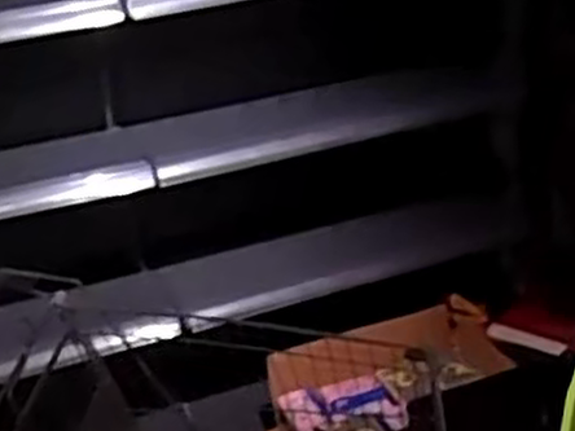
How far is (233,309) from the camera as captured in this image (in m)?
2.126

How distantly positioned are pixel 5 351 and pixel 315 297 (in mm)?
679

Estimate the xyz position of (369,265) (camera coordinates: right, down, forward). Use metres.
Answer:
(0.186, 0.114, 2.197)

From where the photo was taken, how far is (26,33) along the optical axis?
1.789 meters

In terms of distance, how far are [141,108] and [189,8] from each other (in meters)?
0.483

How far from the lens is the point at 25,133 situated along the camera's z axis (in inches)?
88.01

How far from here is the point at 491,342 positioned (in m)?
2.309

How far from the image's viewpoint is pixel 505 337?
2306 mm

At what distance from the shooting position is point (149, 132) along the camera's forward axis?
6.931ft

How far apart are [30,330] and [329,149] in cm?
76.7

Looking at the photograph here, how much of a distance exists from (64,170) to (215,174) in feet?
1.002

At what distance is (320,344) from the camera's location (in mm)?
1646

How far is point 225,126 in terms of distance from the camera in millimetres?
2089

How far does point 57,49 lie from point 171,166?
391 mm

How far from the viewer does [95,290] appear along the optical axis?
89.66 inches

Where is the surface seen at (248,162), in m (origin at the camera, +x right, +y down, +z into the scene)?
(-0.081, -0.110, 2.011)

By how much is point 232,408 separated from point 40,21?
0.987 metres

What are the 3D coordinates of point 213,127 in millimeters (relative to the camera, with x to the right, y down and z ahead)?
(-160, -190, 2098)
